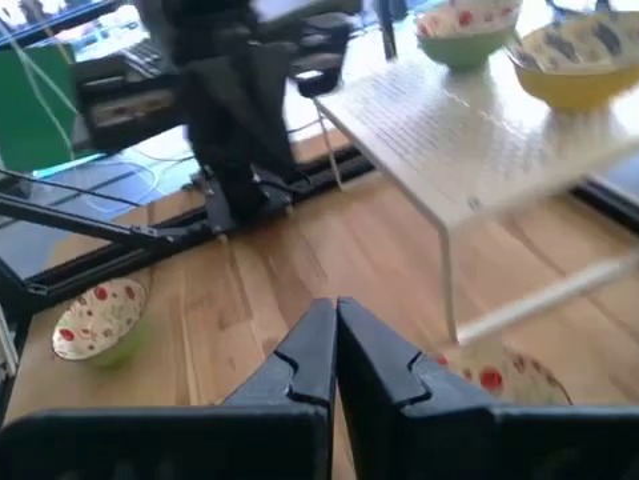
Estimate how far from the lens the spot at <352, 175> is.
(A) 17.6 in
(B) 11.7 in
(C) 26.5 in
(C) 26.5 in

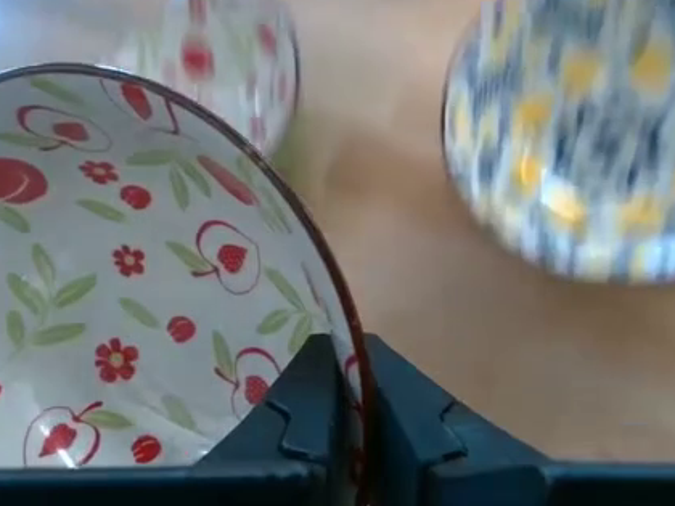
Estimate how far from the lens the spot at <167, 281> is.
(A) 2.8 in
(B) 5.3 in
(B) 5.3 in

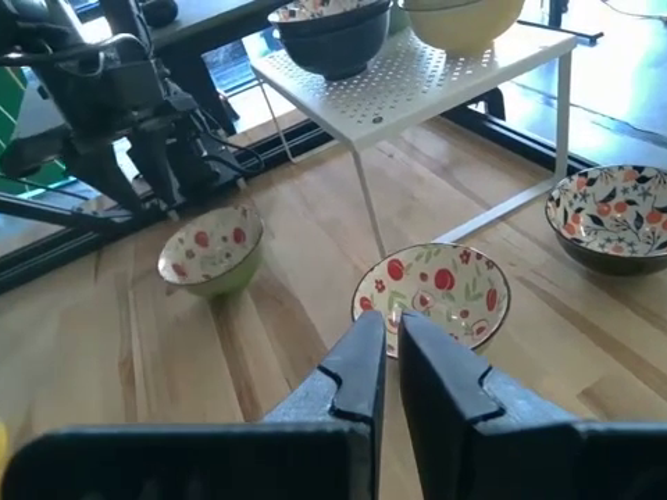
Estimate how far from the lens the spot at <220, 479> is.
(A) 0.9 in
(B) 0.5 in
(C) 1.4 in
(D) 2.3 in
(C) 1.4 in

